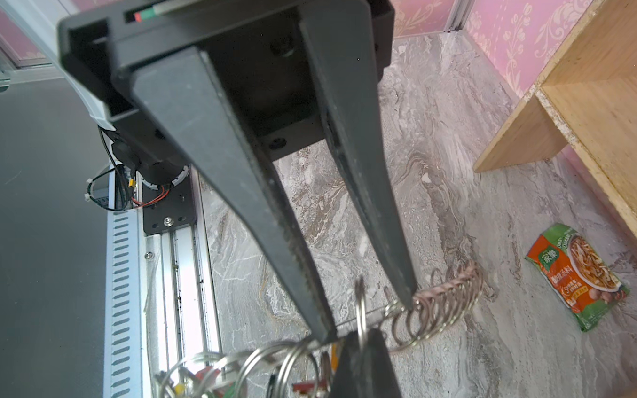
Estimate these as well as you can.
[request] From where this photo was taken, how far away is pixel (573, 119) (inches)? Reply in plain English.
[reply] It's roughly 14.7in from the lens.
[request] Report the depth value at pixel (403, 22). I need it in inches. Reply in plain English.
[reply] 31.5in.
[request] How far from the camera would you say pixel (318, 304) is (inches)? Reply in plain English.
[reply] Roughly 3.2in from the viewpoint.
